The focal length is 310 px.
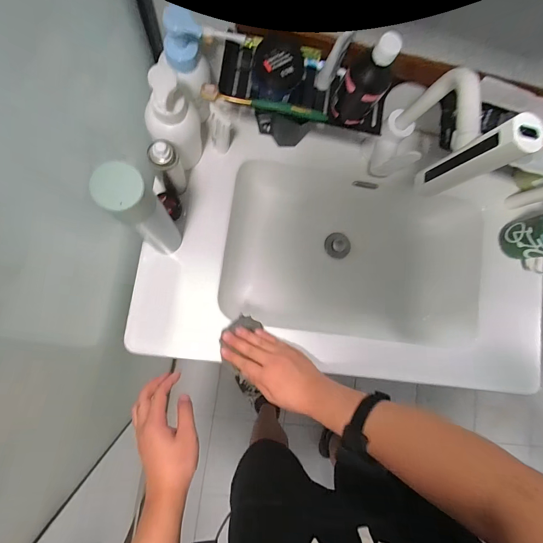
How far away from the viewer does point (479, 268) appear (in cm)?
62.9

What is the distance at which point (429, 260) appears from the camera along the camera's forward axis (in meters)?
0.69

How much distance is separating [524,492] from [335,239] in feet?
1.77

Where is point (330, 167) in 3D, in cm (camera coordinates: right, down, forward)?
(12.3, -21.8, 64.8)

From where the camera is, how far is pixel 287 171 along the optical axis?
63.8 centimetres

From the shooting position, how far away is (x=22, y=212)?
0.41 m

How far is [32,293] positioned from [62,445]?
225mm

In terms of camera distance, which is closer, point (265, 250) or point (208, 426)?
point (265, 250)

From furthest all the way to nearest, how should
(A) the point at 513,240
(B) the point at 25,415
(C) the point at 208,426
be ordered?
(C) the point at 208,426 → (A) the point at 513,240 → (B) the point at 25,415

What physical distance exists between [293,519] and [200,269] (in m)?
0.46

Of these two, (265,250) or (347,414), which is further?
(265,250)

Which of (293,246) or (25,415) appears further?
(293,246)

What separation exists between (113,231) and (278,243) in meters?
0.35

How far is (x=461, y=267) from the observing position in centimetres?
65.2

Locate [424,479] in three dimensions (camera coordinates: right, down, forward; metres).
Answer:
(0.169, 0.230, 0.342)

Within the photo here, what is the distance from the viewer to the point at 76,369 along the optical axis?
1.604ft

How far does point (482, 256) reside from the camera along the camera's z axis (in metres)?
0.63

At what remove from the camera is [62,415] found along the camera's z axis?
0.46 m

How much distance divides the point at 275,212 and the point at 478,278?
1.445 feet

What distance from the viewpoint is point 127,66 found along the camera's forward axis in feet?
1.51

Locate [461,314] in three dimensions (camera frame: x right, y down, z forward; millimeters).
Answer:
(393, 89, 640)

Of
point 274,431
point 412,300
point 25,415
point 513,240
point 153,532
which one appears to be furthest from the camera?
point 274,431

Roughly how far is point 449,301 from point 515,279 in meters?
0.12
